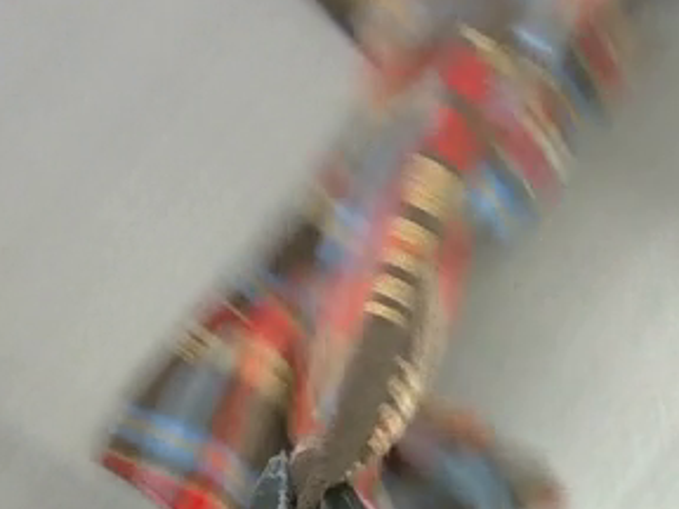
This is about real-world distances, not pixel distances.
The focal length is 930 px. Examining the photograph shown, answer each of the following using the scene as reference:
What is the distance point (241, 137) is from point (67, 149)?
119mm

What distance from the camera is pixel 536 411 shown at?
1.663ft

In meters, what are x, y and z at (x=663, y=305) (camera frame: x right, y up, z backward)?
(0.181, -0.029, -0.518)

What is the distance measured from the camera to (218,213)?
1.919ft

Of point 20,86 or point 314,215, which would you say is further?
point 20,86

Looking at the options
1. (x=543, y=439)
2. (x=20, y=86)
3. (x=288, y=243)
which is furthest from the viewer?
(x=20, y=86)

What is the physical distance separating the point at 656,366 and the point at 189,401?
0.265 meters

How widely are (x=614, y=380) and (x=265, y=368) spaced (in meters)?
0.197

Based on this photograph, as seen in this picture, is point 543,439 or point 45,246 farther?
point 45,246

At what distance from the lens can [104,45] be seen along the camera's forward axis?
2.122 feet

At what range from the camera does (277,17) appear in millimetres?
631

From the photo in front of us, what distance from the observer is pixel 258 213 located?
58.0 centimetres

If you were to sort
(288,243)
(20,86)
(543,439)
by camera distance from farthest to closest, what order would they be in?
(20,86) → (288,243) → (543,439)

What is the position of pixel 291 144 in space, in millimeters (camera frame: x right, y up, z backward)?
(-31, 68, -594)

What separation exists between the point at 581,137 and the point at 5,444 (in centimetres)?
39.2

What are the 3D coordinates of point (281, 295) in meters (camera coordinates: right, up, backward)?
(-0.035, -0.025, -0.554)

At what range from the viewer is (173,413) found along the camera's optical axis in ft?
1.762

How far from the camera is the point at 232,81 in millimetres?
619

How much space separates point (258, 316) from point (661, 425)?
23.6cm

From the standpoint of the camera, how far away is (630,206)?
21.37 inches

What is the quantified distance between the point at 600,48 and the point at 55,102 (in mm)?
354

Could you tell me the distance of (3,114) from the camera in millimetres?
641

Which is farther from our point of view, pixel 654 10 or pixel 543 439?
pixel 654 10
